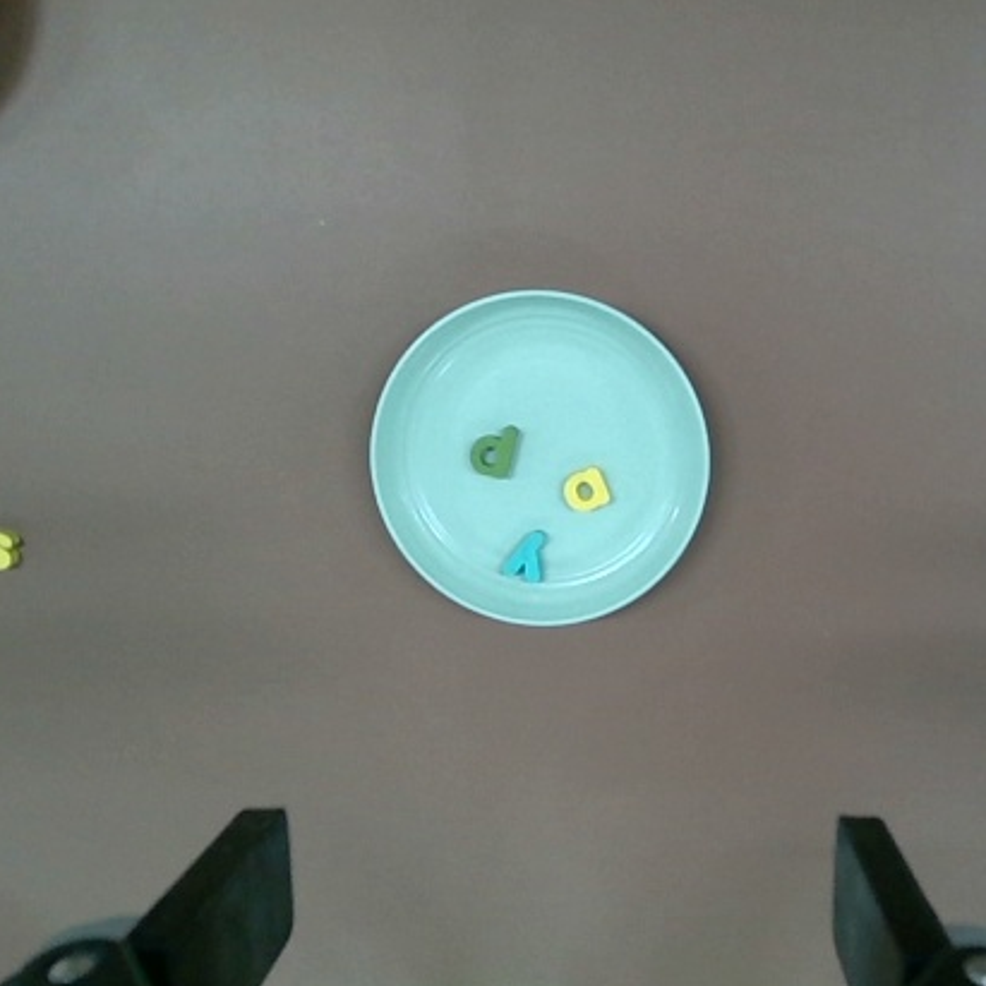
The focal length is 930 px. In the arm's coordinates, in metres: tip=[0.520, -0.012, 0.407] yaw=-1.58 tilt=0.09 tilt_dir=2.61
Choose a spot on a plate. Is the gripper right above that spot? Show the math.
Plate: pixel (603, 469)
Going straight down, the gripper lands at: (636, 470)
Error right in the image ~ -0.020 m
Error up in the image ~ 0.001 m
Image right, in the arm's axes = (cos(yaw), sin(yaw)) = (cos(-1.58), sin(-1.58)) = (-0.009, -1.000)
Image up, in the arm's axes = (-sin(yaw), cos(yaw)) = (1.000, -0.009)
Move = error right * image right + error up * image up = -0.020 * (-0.009, -1.000) + 0.001 * (1.000, -0.009) = (0.001, 0.020) m
New position = tip + move = (0.520, -0.012) + (0.001, 0.020) = (0.521, 0.008) m
Distance to move = sqrt(0.001**2 + 0.020**2) = 0.02002 m
Lined up (within 0.02 m)? 0.02002 >= 0.02, so no
